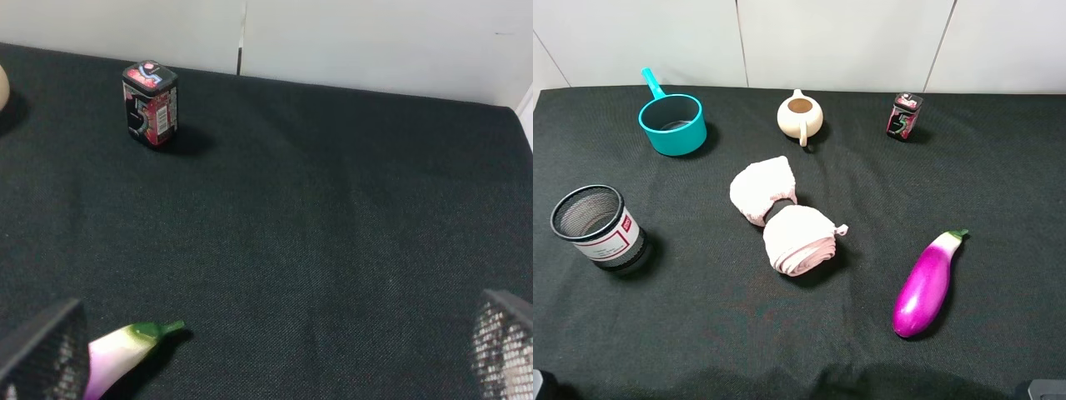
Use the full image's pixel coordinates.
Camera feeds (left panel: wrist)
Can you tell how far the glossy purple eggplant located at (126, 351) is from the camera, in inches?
Around 14.2 inches.
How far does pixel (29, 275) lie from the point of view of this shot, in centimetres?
That's 42.1 centimetres.
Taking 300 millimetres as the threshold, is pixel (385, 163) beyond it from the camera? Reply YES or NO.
YES
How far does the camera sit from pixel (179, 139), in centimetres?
That's 56.2 centimetres.
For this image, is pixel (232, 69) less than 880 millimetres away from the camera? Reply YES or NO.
YES
